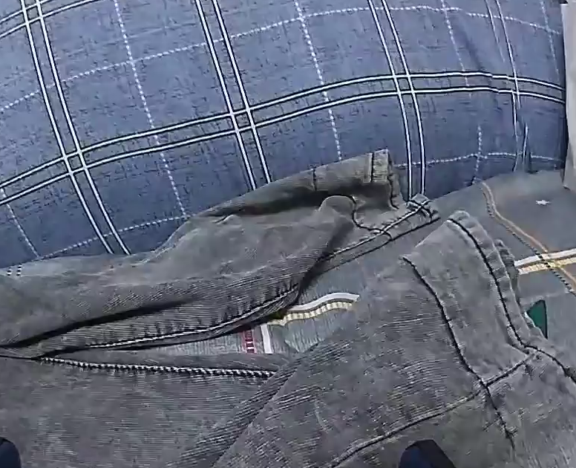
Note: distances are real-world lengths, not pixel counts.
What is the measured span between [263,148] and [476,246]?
0.235 meters

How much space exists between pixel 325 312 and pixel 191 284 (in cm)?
7.8

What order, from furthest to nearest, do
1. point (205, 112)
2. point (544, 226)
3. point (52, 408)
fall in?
point (205, 112) > point (544, 226) > point (52, 408)

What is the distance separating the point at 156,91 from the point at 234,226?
0.153m

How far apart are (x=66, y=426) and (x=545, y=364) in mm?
248

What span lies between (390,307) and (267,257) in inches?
3.70

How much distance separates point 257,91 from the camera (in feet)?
1.308

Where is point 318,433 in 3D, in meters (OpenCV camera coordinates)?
(0.014, 0.079, 0.171)

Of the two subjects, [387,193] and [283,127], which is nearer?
[387,193]

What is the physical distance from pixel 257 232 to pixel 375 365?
151 mm

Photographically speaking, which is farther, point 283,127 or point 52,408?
point 283,127

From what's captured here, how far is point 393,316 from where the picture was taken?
0.205m

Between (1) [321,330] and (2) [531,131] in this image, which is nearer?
(1) [321,330]

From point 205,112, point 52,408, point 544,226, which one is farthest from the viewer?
point 205,112

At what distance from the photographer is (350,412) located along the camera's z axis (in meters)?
0.175

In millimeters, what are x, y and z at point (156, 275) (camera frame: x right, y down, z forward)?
(-78, 24, 263)

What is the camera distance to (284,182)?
0.375 meters

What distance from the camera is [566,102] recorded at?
43.2 cm

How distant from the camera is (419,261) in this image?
9.10 inches

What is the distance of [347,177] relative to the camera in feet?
1.172

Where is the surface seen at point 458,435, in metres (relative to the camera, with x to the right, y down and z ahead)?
(0.076, 0.082, 0.173)

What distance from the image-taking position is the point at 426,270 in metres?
0.225

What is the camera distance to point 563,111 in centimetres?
44.0
